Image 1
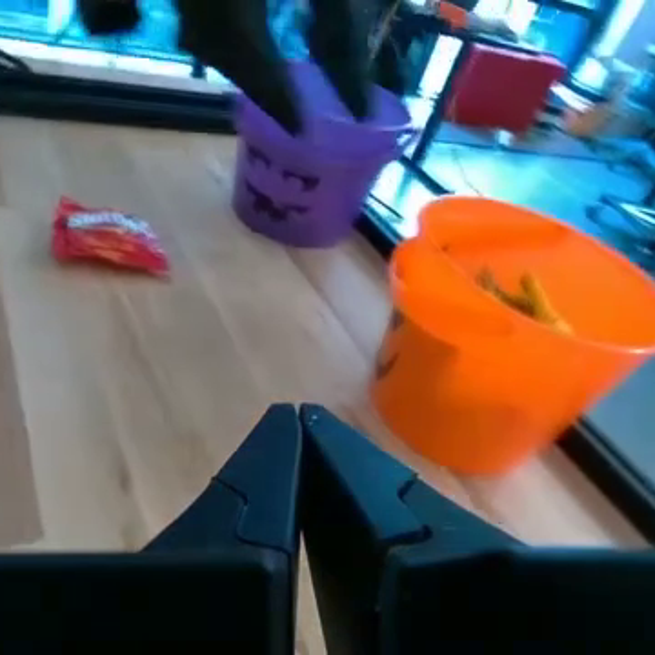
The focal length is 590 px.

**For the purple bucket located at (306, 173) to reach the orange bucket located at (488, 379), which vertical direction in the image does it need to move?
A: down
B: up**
A

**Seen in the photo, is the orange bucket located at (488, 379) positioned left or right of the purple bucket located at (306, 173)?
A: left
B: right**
B

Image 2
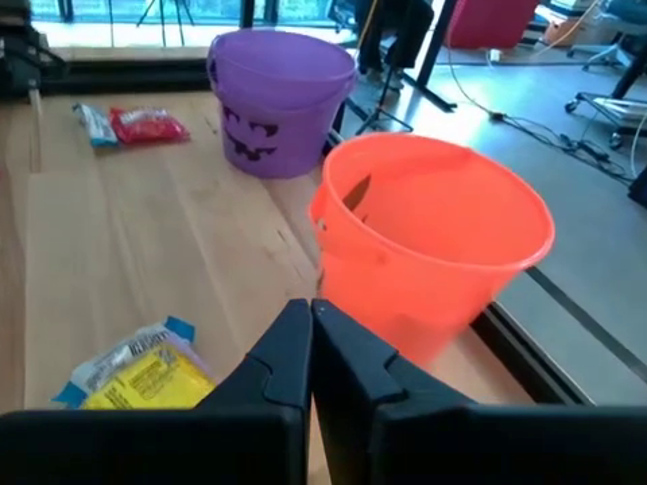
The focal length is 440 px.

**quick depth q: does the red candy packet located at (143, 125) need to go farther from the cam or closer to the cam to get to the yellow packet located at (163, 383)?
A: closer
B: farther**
A

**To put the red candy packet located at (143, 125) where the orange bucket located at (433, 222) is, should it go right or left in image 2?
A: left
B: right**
B

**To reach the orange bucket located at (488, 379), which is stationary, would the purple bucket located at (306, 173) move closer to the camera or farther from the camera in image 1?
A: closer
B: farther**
A

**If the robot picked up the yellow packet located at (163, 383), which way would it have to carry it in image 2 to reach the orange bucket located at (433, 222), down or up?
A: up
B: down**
A

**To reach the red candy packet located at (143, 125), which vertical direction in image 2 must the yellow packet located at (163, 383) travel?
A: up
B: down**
A

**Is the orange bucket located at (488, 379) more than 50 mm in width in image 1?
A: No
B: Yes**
B

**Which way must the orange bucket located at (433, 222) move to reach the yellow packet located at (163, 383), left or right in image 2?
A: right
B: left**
B

